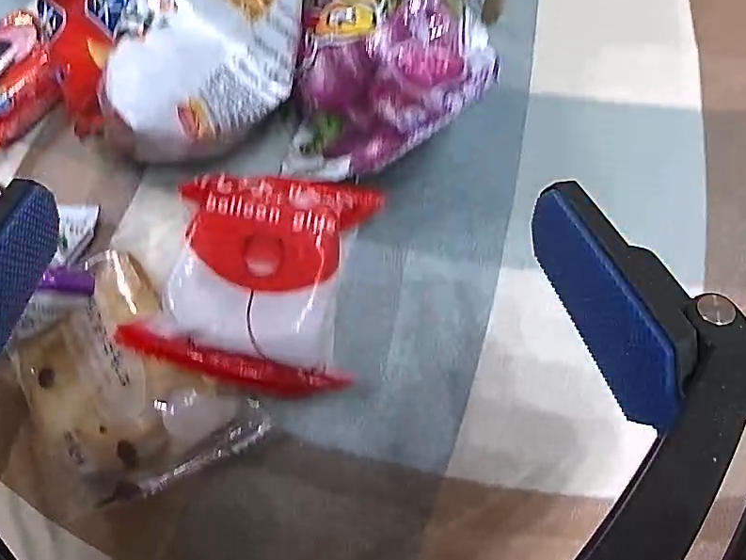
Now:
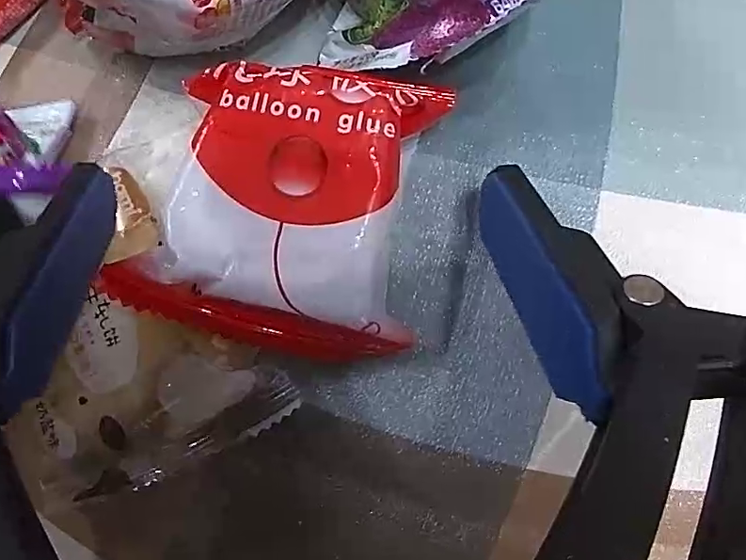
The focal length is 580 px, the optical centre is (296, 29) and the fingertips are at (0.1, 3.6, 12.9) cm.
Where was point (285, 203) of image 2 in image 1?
[255, 280]
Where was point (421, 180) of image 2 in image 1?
[359, 260]
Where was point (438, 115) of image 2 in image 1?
[370, 213]
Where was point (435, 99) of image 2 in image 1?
[366, 202]
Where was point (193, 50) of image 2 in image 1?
[182, 159]
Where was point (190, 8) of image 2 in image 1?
[183, 138]
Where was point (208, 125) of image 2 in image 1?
[197, 223]
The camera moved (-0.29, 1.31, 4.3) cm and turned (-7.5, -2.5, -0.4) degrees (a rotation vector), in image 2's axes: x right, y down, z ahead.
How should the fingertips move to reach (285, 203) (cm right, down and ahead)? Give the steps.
Match in image 1: (255, 280)
Lens distortion: too large to triangulate
Depth: about 10.8 cm
Right of the camera: about -0.2 cm
Down from the camera: about 3.4 cm
Offset = (right, down, depth) - fingertips = (-0.2, 3.4, 10.8) - (0.1, 3.6, 12.9) = (-0.3, -0.2, -2.1) cm
Between the fingers? yes
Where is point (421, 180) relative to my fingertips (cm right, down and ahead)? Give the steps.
Match in image 1: (359, 260)
Lens distortion: small
Without the rotation = (359, 260) rotated by (7.5, 2.5, 0.4) degrees = (380, 177)
Shift in x = 380 - 421 = -41 px
Pixels from centre = 380 - 296 = 84 px
Depth = (focal length * move right - pixels from centre * move ahead) / shift = (580 * (-0.29) - 84 * 4.3) / (-41) = (-168.2 - 361.2) / (-41) = -529.4 / (-41) = 12.9 cm
Right of the camera: about 2.9 cm
Down from the camera: about 3.5 cm
Offset = (right, down, depth) - fingertips = (2.9, 3.5, 12.9) - (0.1, 3.6, 12.9) = (2.8, -0.1, 0.0) cm
Between the fingers? maybe
